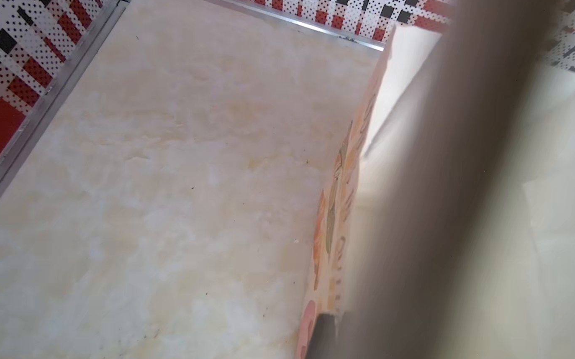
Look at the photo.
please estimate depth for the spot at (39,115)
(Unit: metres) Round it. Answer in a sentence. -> The camera sees the spot at (39,115) at a depth of 0.44 metres.
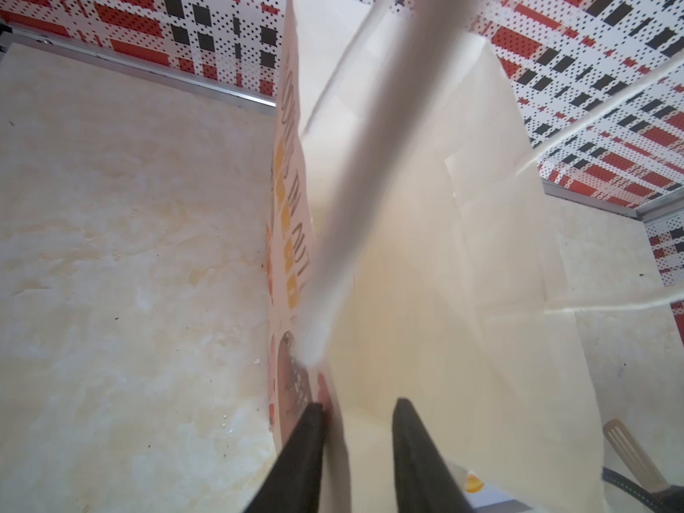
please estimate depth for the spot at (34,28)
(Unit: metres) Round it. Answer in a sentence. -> The camera sees the spot at (34,28) at a depth of 0.38 metres.
